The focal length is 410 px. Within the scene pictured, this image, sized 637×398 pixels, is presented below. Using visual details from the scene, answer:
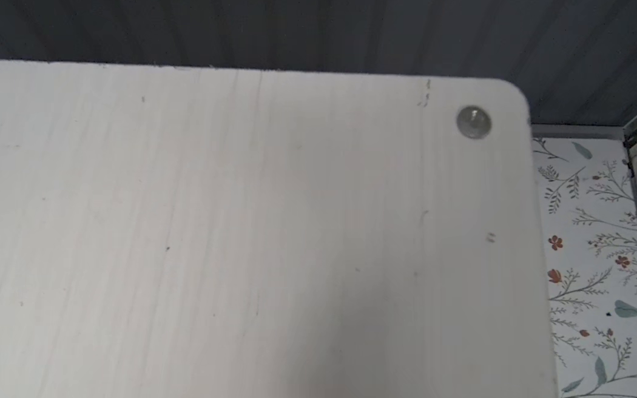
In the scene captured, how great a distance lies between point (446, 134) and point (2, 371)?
17.1cm

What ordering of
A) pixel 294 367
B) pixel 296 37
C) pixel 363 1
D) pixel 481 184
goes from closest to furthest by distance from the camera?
pixel 294 367 < pixel 481 184 < pixel 363 1 < pixel 296 37

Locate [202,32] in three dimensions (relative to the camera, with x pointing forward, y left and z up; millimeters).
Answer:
(481, 135, 174)

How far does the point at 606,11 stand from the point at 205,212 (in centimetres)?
47.2

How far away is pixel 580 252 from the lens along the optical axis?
0.506 meters

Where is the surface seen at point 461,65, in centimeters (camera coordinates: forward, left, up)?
(51.1, -16.1, 14.1)

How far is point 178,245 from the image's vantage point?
5.47 inches

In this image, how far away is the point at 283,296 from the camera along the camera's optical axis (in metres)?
0.132

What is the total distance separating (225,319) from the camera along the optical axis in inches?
5.05

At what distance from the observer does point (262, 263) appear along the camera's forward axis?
13.7cm

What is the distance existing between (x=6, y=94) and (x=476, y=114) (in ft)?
0.614

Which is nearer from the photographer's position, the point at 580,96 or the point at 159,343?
the point at 159,343

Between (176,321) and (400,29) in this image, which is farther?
(400,29)

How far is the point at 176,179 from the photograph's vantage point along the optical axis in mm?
150

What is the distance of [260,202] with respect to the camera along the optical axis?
14.7cm

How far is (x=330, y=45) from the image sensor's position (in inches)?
19.38

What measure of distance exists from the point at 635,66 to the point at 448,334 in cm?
51.9

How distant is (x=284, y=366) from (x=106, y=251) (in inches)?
2.88

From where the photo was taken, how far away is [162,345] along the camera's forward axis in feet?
0.407

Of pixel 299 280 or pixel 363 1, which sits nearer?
pixel 299 280

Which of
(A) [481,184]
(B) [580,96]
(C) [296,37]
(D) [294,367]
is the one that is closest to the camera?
(D) [294,367]

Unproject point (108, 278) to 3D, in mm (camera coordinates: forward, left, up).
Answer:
(133, 73, -26)

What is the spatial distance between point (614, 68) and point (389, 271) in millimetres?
508
